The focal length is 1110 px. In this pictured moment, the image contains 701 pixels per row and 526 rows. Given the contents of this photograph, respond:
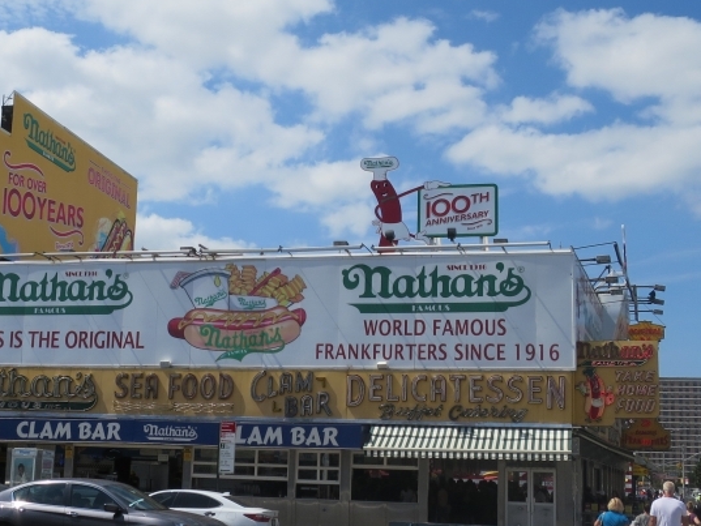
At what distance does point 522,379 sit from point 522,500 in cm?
345

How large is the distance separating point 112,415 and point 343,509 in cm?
774

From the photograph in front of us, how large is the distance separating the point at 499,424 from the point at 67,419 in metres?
13.3

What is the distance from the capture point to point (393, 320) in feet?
106

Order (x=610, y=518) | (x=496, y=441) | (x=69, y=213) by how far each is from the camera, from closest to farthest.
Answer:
(x=610, y=518), (x=496, y=441), (x=69, y=213)

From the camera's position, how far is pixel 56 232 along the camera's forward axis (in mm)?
48145

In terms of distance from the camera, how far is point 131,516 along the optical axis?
59.7 ft

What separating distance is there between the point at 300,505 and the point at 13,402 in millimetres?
9988

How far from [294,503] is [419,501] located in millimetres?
3632

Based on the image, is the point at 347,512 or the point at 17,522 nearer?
the point at 17,522

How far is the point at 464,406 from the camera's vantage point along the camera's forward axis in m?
31.1

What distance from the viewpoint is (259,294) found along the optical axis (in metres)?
33.4

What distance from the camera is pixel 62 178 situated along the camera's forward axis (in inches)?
1922

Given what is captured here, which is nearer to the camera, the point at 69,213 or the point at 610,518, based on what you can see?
the point at 610,518

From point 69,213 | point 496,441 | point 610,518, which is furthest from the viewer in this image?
point 69,213

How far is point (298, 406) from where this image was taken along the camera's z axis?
32.4 m

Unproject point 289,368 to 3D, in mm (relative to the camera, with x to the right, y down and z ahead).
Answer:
(-1818, 3131, 32811)

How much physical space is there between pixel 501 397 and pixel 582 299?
3.97 m

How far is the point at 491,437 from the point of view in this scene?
30438 millimetres

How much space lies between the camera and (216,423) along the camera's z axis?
32.8m

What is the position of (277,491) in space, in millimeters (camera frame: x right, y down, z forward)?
(-2163, 6759, 32731)

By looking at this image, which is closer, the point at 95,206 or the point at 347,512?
the point at 347,512

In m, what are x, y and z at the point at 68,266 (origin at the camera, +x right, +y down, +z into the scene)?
(-9.10, 0.13, 35.43)
